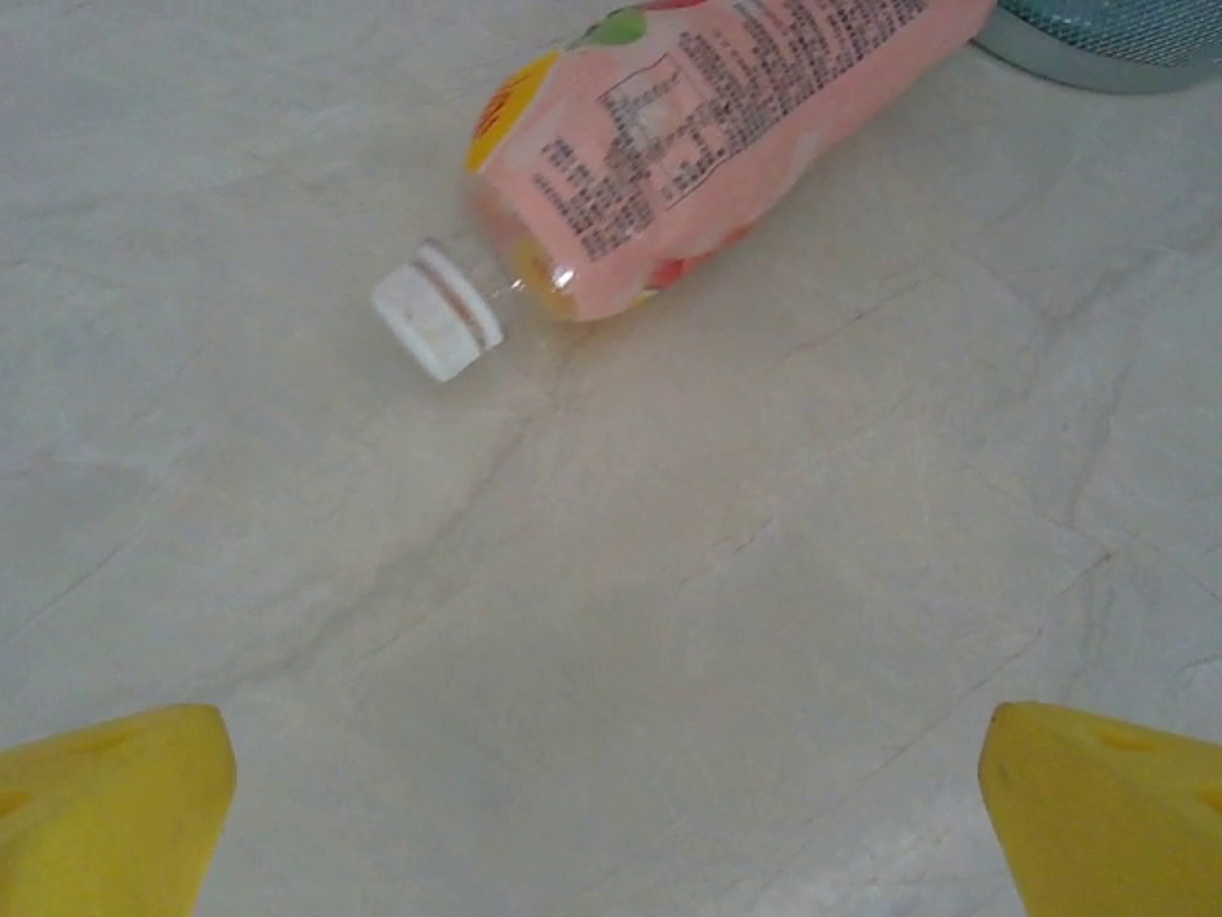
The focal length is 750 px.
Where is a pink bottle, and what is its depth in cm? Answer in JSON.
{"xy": [631, 153], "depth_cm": 17.4}
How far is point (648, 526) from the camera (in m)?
0.227
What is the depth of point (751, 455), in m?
0.235
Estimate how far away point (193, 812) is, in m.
0.085
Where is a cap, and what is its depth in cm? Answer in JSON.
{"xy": [434, 310], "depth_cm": 17.9}
